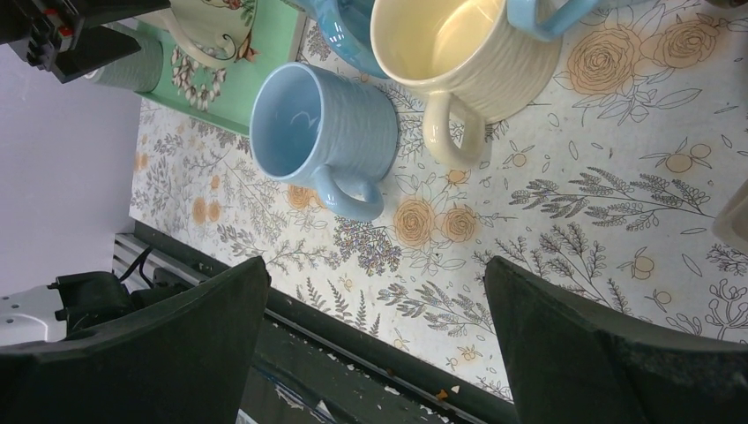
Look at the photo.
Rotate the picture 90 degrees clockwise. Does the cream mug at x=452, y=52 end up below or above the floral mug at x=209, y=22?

below

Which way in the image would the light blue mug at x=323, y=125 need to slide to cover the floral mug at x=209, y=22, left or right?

left

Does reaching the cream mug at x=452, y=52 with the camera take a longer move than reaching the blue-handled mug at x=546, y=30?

yes

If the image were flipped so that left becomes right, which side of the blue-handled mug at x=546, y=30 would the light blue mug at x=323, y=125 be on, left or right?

right

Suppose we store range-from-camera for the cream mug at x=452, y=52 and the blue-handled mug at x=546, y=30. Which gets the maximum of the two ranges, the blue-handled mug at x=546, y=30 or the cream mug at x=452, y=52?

the cream mug

